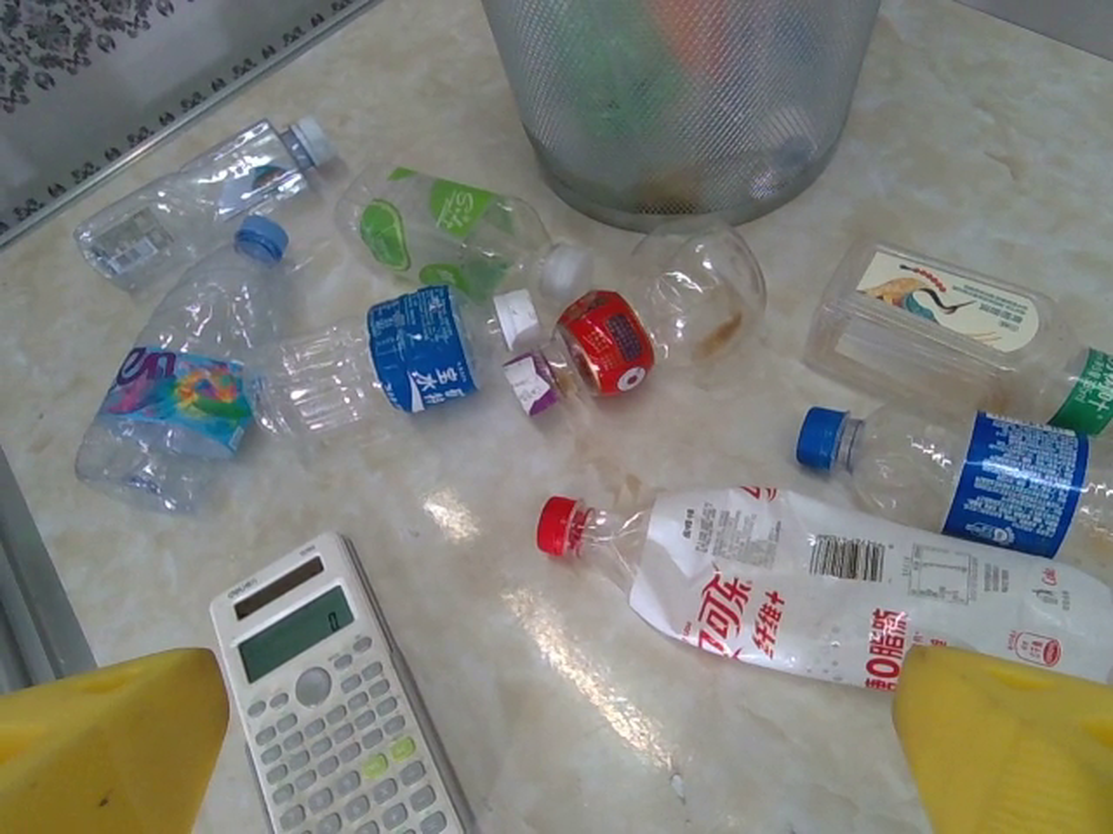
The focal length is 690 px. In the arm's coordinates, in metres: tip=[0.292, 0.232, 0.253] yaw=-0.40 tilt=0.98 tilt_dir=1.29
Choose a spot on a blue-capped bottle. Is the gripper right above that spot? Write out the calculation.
Blue-capped bottle: pixel (1002, 482)
Where the gripper would land: (653, 768)
Gap right in the image: about 0.152 m
Gap up in the image: about 0.100 m
Image right, in the arm's axes = (cos(yaw), sin(yaw)) = (cos(-0.40), sin(-0.40)) = (0.921, -0.389)
Image up, in the arm's axes = (-sin(yaw), cos(yaw)) = (0.389, 0.921)
Move = gap right * image right + gap up * image up = 0.152 * (0.921, -0.389) + 0.100 * (0.389, 0.921) = (0.179, 0.033) m
Goal = tip + move = (0.292, 0.232) + (0.179, 0.033) = (0.471, 0.265) m
Distance to move = sqrt(0.179^2 + 0.033^2) = 0.182 m
Lined up (within 0.02 m)? 0.182 >= 0.02, so no
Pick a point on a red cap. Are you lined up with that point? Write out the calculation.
Red cap: pixel (559, 511)
Where the gripper would land: (653, 768)
Gap right in the image: about -0.036 m
Gap up in the image: about 0.111 m
Image right, in the arm's axes = (cos(yaw), sin(yaw)) = (cos(-0.40), sin(-0.40)) = (0.921, -0.389)
Image up, in the arm's axes = (-sin(yaw), cos(yaw)) = (0.389, 0.921)
Move = gap right * image right + gap up * image up = -0.036 * (0.921, -0.389) + 0.111 * (0.389, 0.921) = (0.010, 0.116) m
Goal = tip + move = (0.292, 0.232) + (0.010, 0.116) = (0.302, 0.348) m
Distance to move = sqrt(0.010^2 + 0.116^2) = 0.116 m
Lined up (within 0.02 m)? 0.116 >= 0.02, so no
